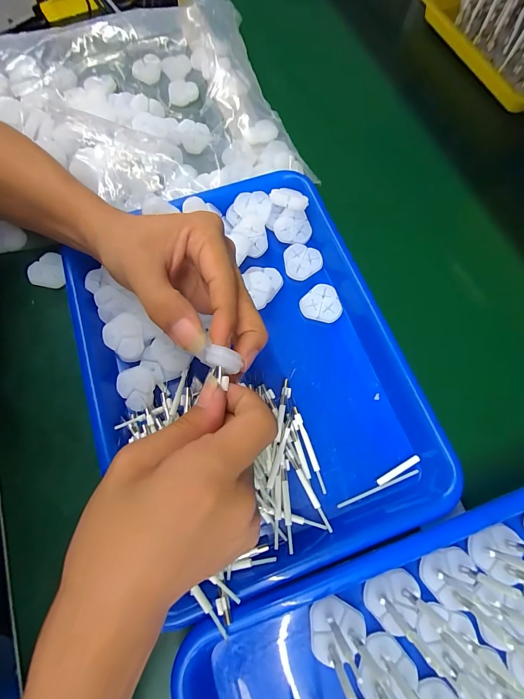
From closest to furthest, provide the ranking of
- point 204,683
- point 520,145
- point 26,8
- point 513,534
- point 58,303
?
point 204,683 → point 513,534 → point 58,303 → point 26,8 → point 520,145

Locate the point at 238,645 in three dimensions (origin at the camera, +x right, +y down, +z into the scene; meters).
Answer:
(-0.016, 0.198, 0.217)

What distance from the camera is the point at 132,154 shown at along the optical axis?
1.061 feet

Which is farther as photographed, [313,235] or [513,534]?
[313,235]

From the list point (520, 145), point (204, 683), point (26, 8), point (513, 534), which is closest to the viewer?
point (204, 683)

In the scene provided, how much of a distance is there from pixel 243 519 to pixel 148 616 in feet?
0.207

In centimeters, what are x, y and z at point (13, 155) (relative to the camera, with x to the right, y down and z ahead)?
(-19.4, -15.1, 25.3)

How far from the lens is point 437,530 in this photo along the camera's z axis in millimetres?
223

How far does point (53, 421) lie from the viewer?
28.0 centimetres

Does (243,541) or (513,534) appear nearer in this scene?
(243,541)

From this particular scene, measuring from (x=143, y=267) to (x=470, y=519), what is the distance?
0.894ft

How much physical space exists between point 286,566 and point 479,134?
0.641m

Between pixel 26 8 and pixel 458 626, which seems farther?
pixel 26 8

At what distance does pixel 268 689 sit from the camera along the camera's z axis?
0.211 metres

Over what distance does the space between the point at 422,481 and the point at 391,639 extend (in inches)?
4.12

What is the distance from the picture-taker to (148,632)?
153 millimetres

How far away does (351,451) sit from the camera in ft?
0.868

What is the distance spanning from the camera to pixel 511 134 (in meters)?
0.457

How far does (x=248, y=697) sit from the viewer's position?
20.8 centimetres

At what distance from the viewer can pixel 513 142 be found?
0.459m

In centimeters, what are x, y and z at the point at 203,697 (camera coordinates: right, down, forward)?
(-3.7, 22.0, 20.6)

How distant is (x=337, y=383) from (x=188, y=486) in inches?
7.08

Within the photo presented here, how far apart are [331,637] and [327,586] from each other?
1.30 inches
